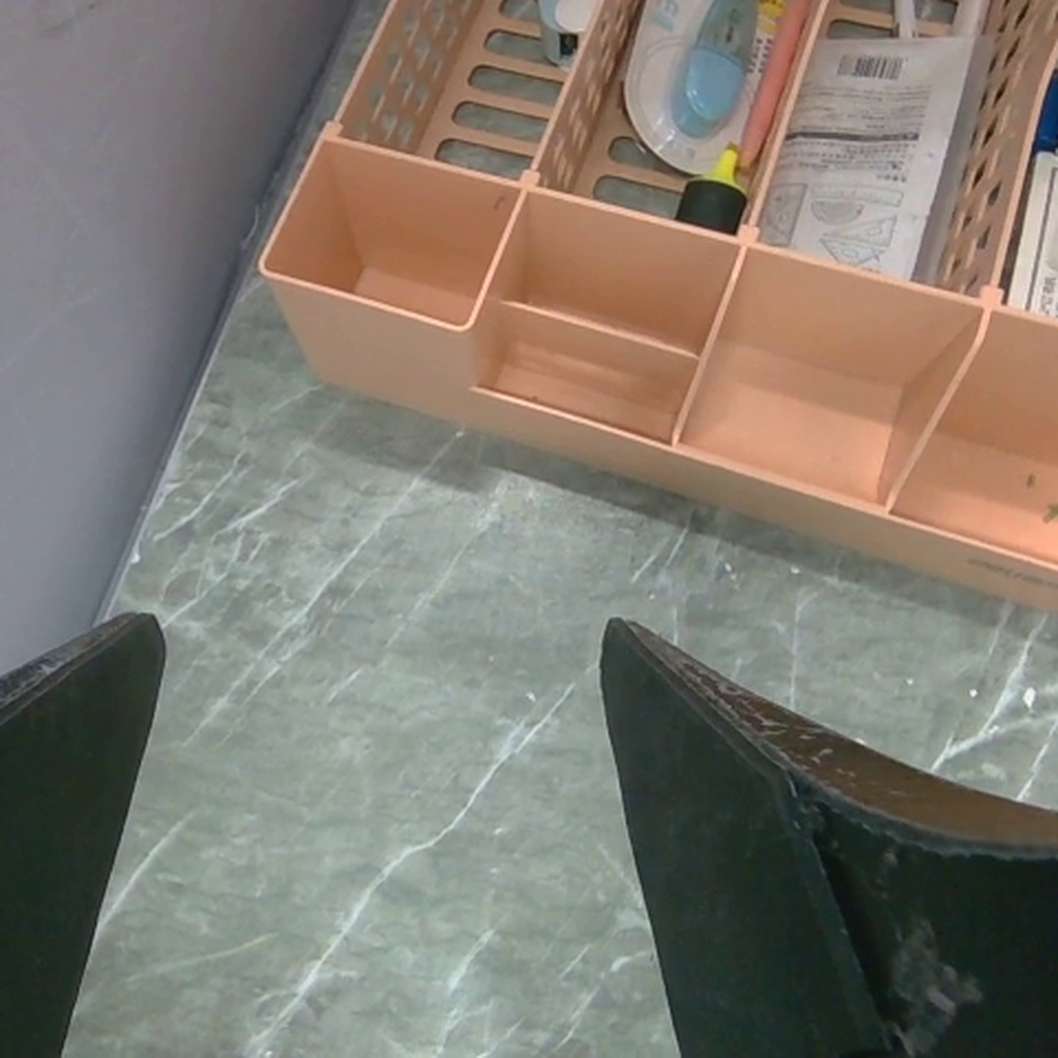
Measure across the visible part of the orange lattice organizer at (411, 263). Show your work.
Physical span ≈ 24.7 cm
Edges: (281, 304), (1001, 304)
Apparent span = 1001 − 281 = 720 px
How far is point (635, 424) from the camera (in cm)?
36.1
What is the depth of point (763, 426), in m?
0.339
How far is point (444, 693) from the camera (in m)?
0.351
